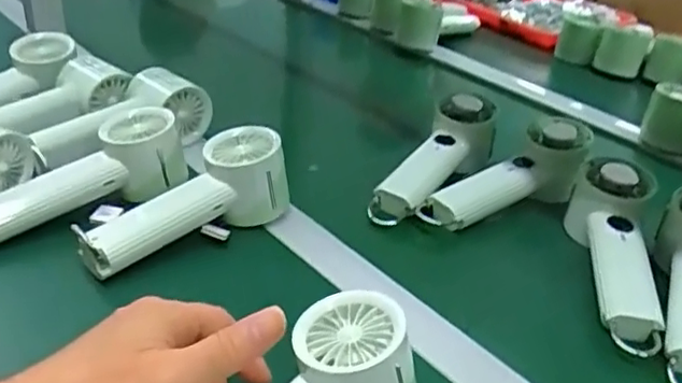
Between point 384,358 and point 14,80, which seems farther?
point 14,80

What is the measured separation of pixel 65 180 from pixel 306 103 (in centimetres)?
56.7

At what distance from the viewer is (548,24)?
106.7cm

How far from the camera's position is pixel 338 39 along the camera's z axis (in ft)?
3.55

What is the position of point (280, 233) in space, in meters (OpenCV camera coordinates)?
(-0.051, 0.036, 0.563)

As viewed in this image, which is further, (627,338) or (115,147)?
(115,147)

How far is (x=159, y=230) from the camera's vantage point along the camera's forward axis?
20.53 inches

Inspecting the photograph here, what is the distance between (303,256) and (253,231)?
0.155 ft

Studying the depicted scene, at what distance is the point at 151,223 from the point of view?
52.3 cm

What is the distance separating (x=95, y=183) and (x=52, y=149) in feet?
0.25

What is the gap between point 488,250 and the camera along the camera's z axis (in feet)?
1.99

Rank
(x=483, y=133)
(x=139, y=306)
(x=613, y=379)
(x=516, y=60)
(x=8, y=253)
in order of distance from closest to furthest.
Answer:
(x=139, y=306) → (x=613, y=379) → (x=8, y=253) → (x=483, y=133) → (x=516, y=60)

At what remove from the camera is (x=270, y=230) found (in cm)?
56.2

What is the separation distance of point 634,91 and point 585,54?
0.09m

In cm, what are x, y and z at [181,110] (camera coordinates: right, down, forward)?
(-15.6, -7.9, 65.3)

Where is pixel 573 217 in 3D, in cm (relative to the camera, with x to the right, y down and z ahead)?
(20.0, 2.3, 57.5)

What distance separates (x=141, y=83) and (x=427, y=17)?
1.452ft

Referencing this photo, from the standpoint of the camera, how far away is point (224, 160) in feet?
1.74

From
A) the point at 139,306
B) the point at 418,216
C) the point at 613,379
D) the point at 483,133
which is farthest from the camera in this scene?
the point at 483,133

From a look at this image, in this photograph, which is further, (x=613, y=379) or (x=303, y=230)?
(x=303, y=230)

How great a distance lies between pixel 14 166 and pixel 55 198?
1.92 inches

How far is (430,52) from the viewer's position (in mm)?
975

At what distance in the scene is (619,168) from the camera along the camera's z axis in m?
0.57
